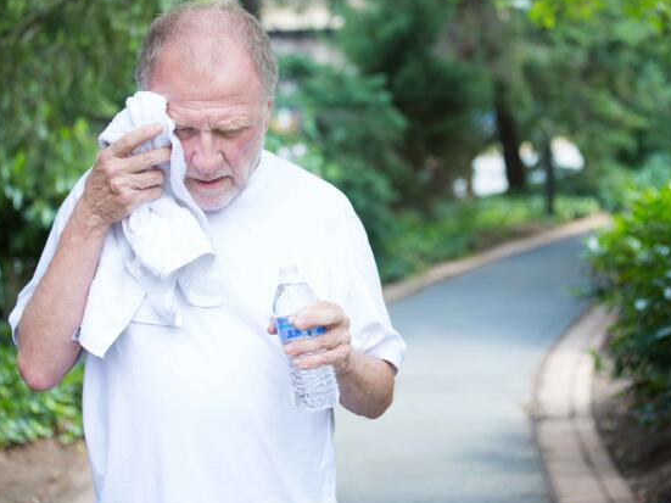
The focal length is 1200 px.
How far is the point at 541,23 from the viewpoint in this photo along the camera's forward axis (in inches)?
444

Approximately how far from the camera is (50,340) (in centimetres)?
247

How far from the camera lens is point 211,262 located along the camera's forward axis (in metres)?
2.45

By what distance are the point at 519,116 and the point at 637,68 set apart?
395 centimetres

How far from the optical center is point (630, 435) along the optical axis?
24.4 feet

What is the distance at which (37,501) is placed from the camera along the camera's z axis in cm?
594

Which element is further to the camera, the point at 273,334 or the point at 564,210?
the point at 564,210

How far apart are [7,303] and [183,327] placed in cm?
836

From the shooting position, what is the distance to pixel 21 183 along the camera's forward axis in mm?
7854

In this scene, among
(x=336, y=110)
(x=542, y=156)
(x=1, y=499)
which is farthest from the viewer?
(x=542, y=156)

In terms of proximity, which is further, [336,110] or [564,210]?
[564,210]

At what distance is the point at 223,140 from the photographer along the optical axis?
251 cm

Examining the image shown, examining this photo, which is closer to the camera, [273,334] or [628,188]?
[273,334]

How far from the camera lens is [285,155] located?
12.1 metres

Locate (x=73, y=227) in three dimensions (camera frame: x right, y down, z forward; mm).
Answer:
(-532, -49, 2454)

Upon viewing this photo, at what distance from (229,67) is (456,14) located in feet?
68.2

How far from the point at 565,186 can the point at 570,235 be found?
5.66 m

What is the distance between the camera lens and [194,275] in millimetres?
2439

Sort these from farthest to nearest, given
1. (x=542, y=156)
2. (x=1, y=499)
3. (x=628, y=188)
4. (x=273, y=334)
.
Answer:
(x=542, y=156) > (x=628, y=188) > (x=1, y=499) > (x=273, y=334)

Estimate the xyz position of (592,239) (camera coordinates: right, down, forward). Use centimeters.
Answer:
(202, -10, 946)

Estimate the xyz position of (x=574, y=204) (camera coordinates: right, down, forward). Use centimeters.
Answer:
(541, -108, 2722)

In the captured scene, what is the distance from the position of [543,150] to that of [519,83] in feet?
10.0

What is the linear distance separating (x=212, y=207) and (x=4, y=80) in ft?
17.7
